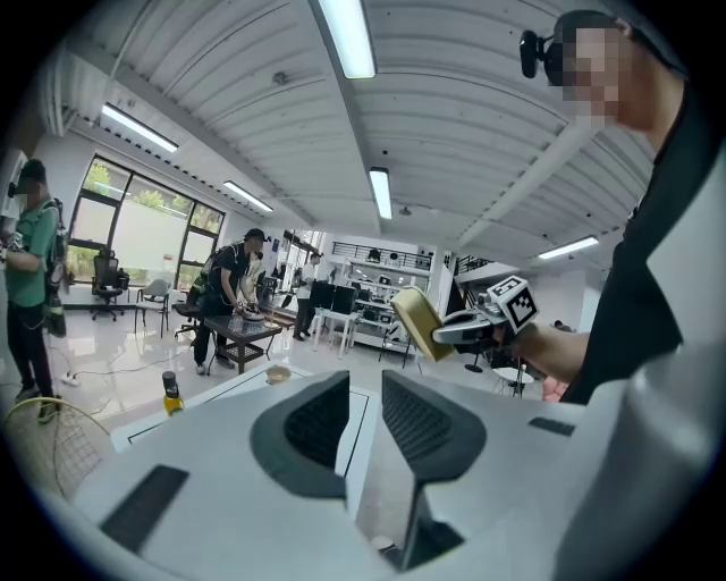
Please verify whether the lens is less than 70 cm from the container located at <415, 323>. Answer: yes
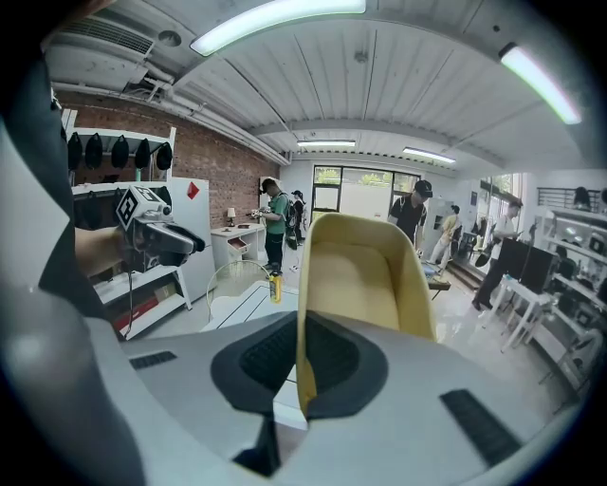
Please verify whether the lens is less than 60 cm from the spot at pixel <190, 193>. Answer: no
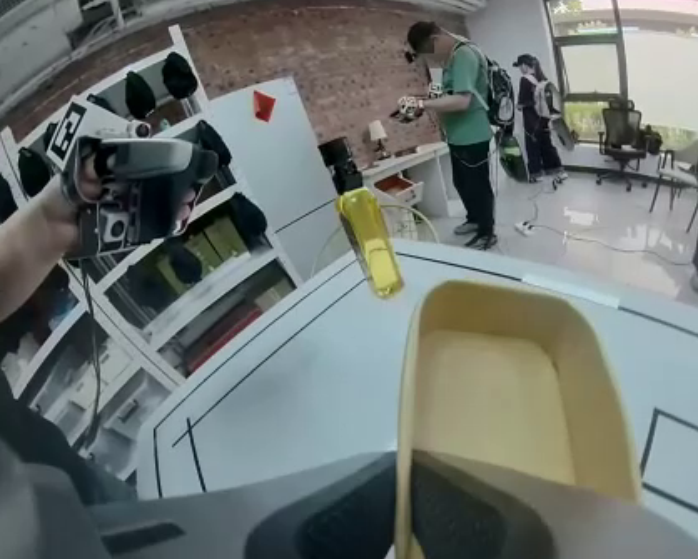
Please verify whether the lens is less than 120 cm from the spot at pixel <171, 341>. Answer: no
